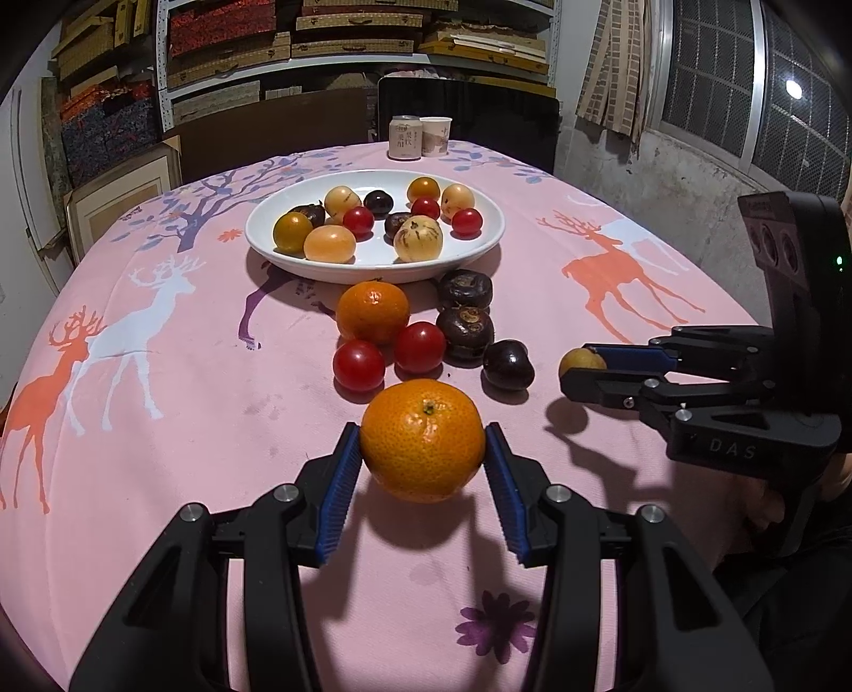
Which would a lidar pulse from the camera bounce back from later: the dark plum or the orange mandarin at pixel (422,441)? the dark plum
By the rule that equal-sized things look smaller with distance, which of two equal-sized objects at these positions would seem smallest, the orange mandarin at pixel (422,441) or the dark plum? the dark plum
